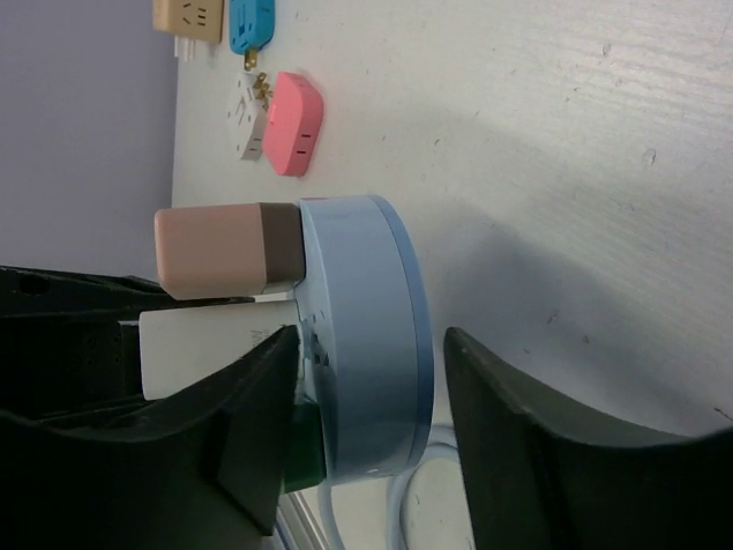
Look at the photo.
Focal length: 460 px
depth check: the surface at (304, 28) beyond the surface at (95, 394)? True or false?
True.
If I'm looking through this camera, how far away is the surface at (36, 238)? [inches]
26.7 inches.
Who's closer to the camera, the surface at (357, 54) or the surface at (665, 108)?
The surface at (665, 108).
